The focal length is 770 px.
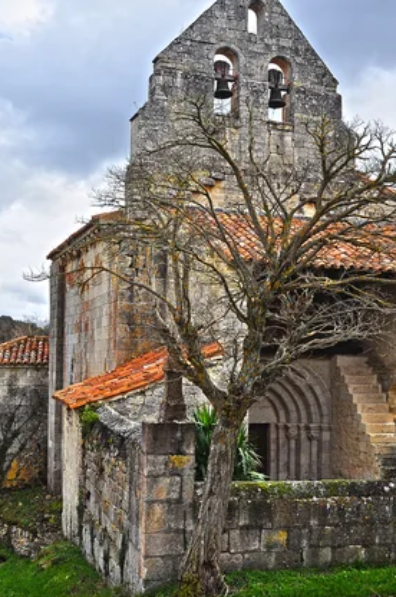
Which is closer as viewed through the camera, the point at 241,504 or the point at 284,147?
the point at 241,504

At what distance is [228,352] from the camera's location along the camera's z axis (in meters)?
12.1

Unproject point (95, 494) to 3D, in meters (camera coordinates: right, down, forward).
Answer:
(-1.49, 2.85, 11.55)

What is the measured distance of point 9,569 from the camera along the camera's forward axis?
13843mm

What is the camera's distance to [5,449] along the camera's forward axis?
20915 mm

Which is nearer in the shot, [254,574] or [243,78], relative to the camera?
[254,574]

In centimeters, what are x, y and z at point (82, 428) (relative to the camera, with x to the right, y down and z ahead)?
(-178, 200, 1217)

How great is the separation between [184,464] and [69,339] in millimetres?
10779

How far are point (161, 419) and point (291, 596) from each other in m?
2.34

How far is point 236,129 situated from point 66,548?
8.37m

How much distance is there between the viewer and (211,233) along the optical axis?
10194 millimetres

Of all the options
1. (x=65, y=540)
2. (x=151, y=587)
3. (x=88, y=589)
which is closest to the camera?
(x=151, y=587)

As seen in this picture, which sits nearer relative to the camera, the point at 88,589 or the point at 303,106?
the point at 88,589

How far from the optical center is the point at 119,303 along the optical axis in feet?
48.2

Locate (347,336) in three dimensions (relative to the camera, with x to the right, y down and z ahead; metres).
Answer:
(1.80, 0.45, 9.27)

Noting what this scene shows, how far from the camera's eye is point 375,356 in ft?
51.0

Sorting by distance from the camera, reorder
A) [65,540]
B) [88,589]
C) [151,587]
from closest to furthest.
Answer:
[151,587], [88,589], [65,540]

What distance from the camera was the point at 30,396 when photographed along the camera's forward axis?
21.2 meters

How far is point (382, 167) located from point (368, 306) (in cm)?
237

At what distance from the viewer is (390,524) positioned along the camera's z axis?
9584 mm

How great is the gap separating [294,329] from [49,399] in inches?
519

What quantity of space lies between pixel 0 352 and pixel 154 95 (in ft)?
32.0

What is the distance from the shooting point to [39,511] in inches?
685
